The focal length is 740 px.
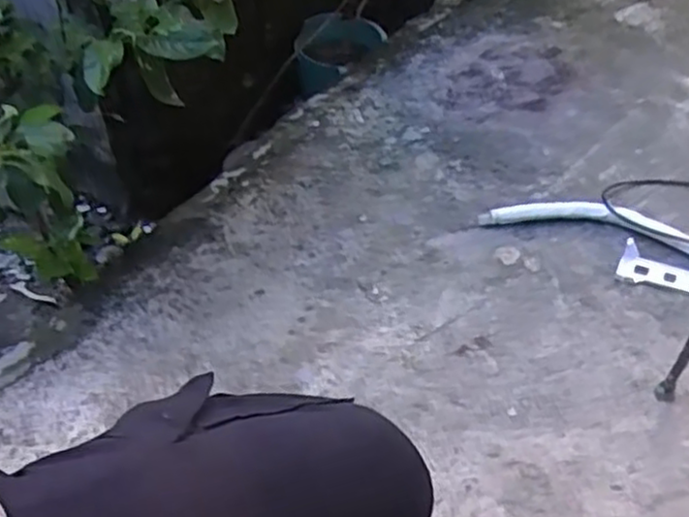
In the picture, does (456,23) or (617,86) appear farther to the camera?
(456,23)

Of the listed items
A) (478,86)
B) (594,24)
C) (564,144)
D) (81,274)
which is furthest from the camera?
(594,24)

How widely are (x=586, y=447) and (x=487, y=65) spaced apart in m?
0.931

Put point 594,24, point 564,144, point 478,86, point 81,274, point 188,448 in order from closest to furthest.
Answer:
point 188,448, point 81,274, point 564,144, point 478,86, point 594,24

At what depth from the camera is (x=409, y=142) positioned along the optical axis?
4.623 ft

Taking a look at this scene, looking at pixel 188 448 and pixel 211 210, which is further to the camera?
pixel 211 210

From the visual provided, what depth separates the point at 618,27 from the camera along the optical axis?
5.576 ft

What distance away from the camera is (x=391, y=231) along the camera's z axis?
123.1 centimetres

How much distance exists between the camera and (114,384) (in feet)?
3.295

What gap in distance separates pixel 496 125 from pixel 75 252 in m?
0.804

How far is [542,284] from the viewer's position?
1138 mm

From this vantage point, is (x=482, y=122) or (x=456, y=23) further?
(x=456, y=23)

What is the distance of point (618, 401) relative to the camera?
3.192 ft

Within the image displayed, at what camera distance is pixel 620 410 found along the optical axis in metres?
0.961

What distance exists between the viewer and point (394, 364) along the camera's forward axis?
102.6cm

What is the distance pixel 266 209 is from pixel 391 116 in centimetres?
34.7

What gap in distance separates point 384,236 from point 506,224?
0.202 meters

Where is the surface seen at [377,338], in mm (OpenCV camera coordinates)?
(46, 113, 1061)

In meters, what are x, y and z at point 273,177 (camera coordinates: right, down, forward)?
(-0.127, -0.143, 1.323)

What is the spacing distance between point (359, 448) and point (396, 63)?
1.206m

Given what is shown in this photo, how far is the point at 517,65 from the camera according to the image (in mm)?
1591

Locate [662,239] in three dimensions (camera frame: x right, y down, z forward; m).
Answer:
(0.491, -0.030, 1.168)

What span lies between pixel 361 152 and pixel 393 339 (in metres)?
0.454
